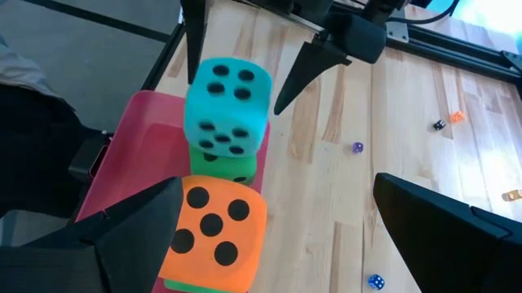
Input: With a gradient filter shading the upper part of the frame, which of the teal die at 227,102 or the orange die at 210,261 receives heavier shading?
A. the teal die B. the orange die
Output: A
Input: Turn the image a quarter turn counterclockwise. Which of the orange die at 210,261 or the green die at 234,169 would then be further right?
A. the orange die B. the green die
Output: A
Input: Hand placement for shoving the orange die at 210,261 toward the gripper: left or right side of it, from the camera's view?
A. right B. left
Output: B
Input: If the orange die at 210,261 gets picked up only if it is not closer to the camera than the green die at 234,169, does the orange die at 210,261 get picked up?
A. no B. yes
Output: A
